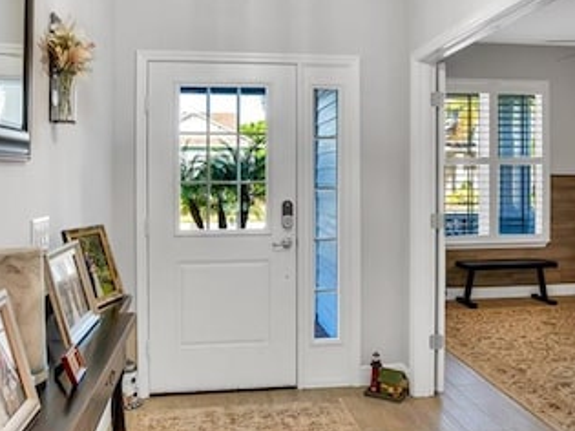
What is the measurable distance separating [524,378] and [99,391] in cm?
321

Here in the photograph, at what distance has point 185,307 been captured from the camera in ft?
10.9

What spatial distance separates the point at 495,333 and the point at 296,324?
7.14ft

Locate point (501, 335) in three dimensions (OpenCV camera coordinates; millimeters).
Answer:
(1811, 999, 4642)

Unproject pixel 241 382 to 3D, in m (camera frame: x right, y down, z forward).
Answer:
(-0.29, 1.02, 3.40)

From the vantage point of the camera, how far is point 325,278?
11.3 feet

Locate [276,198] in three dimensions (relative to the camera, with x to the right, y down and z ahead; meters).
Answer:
(-0.07, -0.12, 3.31)

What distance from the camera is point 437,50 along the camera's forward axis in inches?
115

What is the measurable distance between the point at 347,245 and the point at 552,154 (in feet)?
12.0

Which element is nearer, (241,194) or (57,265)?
(57,265)

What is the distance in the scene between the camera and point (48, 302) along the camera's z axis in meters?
1.46

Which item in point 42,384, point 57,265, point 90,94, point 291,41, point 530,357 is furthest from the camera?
point 530,357

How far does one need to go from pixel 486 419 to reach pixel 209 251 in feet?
6.05

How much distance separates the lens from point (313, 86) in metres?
3.27

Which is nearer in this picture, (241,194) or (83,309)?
(83,309)

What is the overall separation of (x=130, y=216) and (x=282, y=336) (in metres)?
1.20

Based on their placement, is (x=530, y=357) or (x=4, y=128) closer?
(x=4, y=128)

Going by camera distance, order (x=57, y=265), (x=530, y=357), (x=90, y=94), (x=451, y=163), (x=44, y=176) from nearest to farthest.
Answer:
(x=57, y=265) < (x=44, y=176) < (x=90, y=94) < (x=530, y=357) < (x=451, y=163)

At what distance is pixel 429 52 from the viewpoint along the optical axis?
2.98 metres

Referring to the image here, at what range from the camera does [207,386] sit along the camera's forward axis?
3371mm

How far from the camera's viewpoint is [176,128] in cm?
320

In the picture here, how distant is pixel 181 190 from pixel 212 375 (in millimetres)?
1153

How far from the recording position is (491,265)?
562 cm
